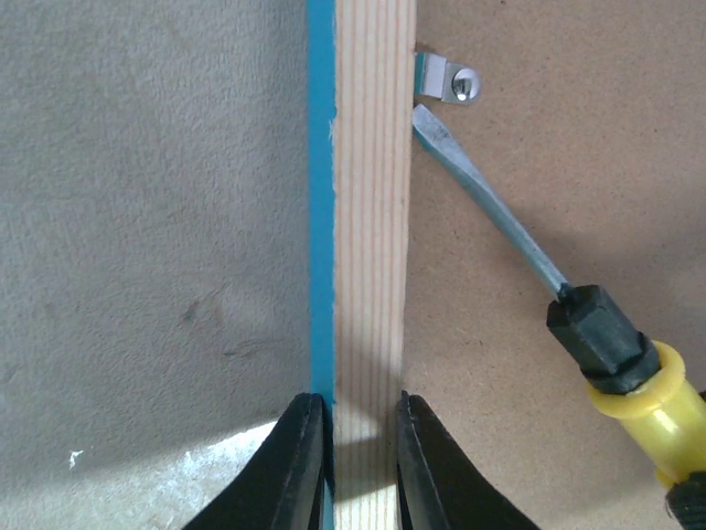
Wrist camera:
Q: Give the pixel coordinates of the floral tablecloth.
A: This image doesn't seem to have a floral tablecloth in it.
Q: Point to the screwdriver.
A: 618,366
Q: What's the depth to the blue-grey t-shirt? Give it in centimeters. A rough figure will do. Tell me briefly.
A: I can't spot any blue-grey t-shirt.
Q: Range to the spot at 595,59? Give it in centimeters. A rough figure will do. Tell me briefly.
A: Its depth is about 10 cm.
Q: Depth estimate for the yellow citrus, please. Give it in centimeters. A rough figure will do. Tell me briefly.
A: I can't find the yellow citrus in this picture.
